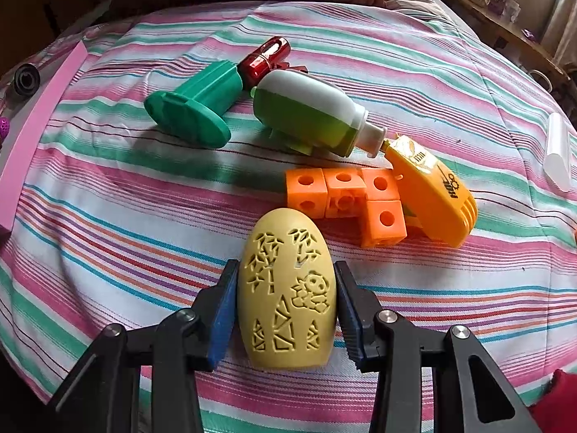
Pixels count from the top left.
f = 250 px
Q1. Which is more close to camera, the striped bedcover at (101, 234) or the yellow egg-shaped shell at (287, 290)?
A1. the yellow egg-shaped shell

Q2. Width of the yellow egg-shaped shell at (287, 290) please. In centimeters, please.
A2. approx. 4.1 centimeters

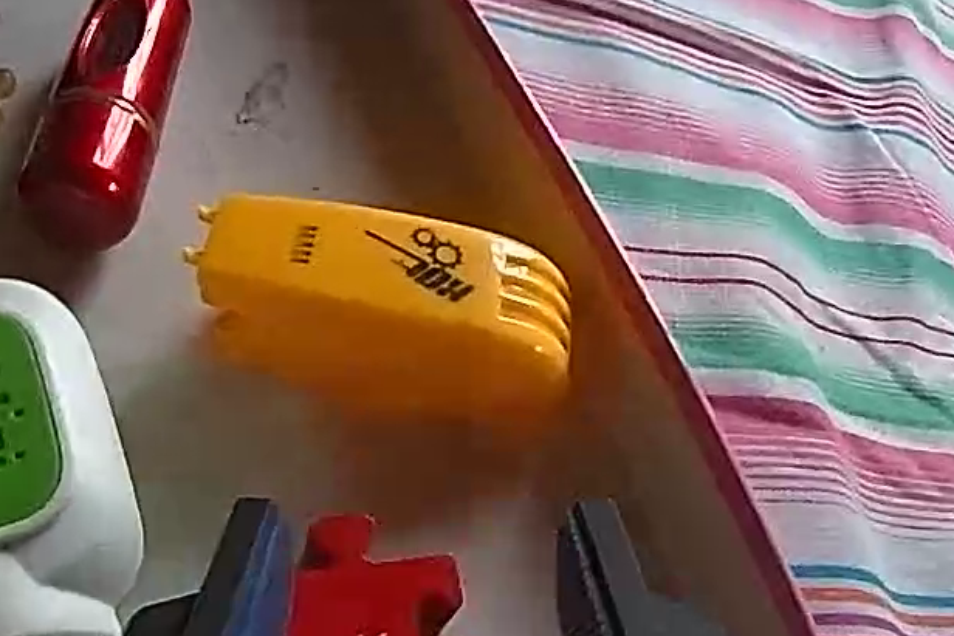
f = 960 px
Q3. Width of the yellow comb attachment at (391, 313) please. In centimeters, please.
A3. approx. 4.1 centimeters

